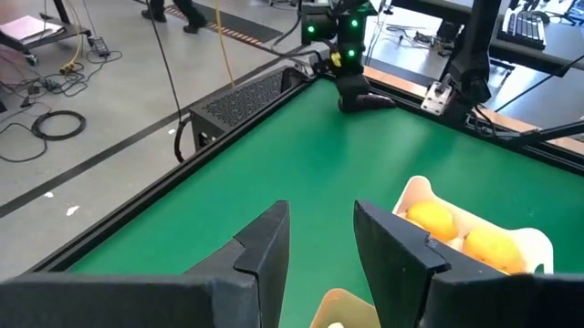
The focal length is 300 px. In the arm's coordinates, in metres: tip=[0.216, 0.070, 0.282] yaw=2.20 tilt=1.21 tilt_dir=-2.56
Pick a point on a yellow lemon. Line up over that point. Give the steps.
Yellow lemon: at (429, 214)
Going straight down, the gripper lands: below the image
Error right in the image ≈ 0.220 m
Error up in the image ≈ 0.212 m
Image right, in the arm's axes = (cos(yaw), sin(yaw)) = (cos(2.20), sin(2.20)) = (-0.589, 0.808)
Image up, in the arm's axes = (-sin(yaw), cos(yaw)) = (-0.808, -0.589)
Move = error right × image right + error up × image up = 0.220 × (-0.589, 0.808) + 0.212 × (-0.808, -0.589) = (-0.301, 0.053) m
New position = tip + move = (0.216, 0.070) + (-0.301, 0.053) = (-0.085, 0.123) m
Distance to move = √((-0.301)² + 0.053²) = 0.306 m
Lined up before moving (within 0.02 m)? 0.306 ≥ 0.02, so no
